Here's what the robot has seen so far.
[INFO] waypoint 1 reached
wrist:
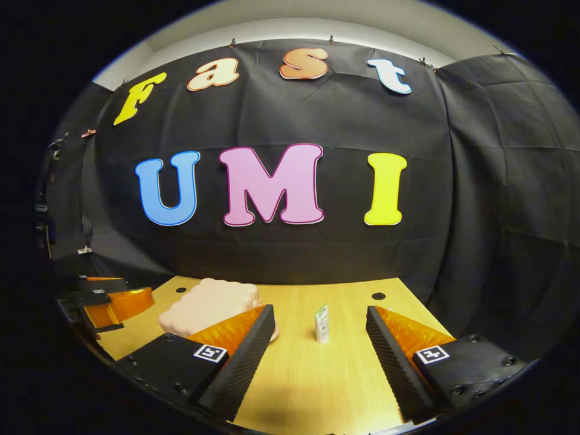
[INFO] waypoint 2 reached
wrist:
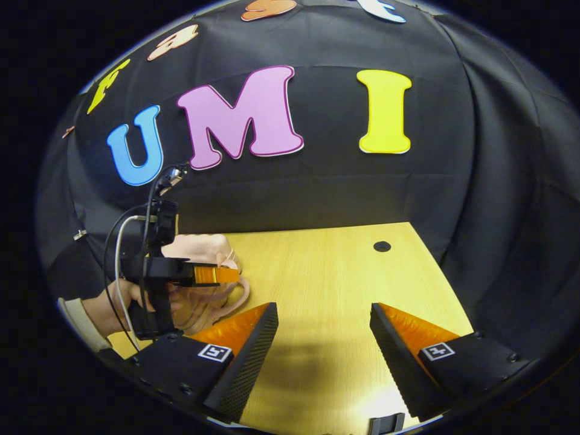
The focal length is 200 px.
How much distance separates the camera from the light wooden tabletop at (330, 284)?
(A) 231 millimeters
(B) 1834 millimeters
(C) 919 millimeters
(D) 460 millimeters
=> D
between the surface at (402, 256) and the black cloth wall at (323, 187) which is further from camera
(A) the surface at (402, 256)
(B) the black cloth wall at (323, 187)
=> B
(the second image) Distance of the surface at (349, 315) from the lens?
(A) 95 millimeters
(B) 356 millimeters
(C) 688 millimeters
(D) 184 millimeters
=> B
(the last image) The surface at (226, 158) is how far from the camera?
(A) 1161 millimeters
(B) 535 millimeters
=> B
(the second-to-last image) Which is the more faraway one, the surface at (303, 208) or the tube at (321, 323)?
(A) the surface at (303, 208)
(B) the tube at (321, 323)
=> A
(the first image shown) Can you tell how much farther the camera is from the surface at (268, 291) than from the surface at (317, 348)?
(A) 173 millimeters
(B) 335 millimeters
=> B
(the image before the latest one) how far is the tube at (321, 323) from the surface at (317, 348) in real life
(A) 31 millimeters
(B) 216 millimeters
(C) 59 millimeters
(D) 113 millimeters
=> D
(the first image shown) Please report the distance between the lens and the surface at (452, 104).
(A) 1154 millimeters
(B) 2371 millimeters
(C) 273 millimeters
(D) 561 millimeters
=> D
